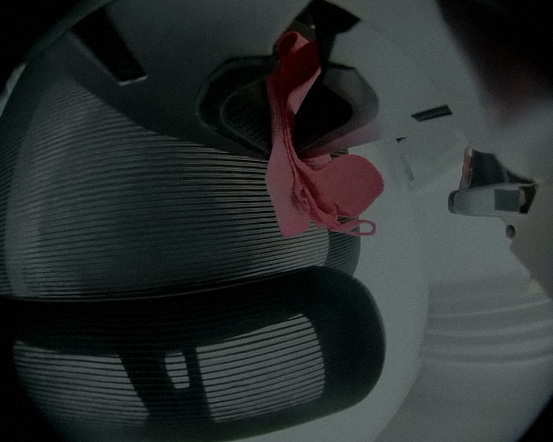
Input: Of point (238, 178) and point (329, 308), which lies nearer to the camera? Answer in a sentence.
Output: Between point (329, 308) and point (238, 178), the nearer to the camera turns out to be point (329, 308).
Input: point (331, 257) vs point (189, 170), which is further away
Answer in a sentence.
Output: Between point (331, 257) and point (189, 170), the one lying at greater depth is point (331, 257).
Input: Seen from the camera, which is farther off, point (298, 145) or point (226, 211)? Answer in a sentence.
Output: When point (298, 145) and point (226, 211) are compared by camera distance, the farther is point (226, 211).
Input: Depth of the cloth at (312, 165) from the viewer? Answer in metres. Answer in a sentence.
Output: The distance from the camera to the cloth at (312, 165) is 0.097 metres.
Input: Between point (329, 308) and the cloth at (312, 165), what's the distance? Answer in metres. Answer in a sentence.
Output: The actual distance between point (329, 308) and the cloth at (312, 165) is close to 0.105 metres.
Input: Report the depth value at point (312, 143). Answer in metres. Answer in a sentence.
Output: The estimated depth of point (312, 143) from the camera is 0.078 metres.
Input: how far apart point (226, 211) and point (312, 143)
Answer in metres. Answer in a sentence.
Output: A straight line from point (226, 211) to point (312, 143) would be 0.082 metres long.
